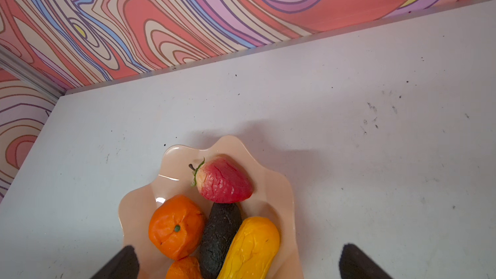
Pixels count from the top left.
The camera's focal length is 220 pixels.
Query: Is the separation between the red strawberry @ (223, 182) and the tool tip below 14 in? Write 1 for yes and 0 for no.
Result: 1
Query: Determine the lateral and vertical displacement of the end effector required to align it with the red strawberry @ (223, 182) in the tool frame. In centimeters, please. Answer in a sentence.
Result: To center the red strawberry @ (223, 182) on the tool axis, the gripper moves 1.4 cm left and 8.7 cm down.
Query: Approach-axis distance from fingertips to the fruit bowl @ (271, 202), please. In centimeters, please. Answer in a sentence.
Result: Counting only the direction the gripper points, the fruit bowl @ (271, 202) is ahead of the jaw tips by 14.2 cm.
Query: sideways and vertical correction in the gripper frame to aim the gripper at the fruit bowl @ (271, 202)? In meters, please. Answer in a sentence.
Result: To line the gripper up with the fruit bowl @ (271, 202) in its own frame, it should move 0.045 m right and 0.108 m down.
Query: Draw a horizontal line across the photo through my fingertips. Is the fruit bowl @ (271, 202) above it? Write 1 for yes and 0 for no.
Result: 1.
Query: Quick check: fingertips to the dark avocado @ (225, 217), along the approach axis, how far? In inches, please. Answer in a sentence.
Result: The remaining forward travel before the fingers are even with the dark avocado @ (225, 217) is 5.4 in.
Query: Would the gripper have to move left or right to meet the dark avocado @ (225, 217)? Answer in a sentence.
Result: To bring the tool in line with the dark avocado @ (225, 217), nudge it left.
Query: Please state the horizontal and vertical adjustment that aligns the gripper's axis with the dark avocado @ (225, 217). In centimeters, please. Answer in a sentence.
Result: To center the dark avocado @ (225, 217) on the tool axis, the gripper moves 1.1 cm left and 12.6 cm down.
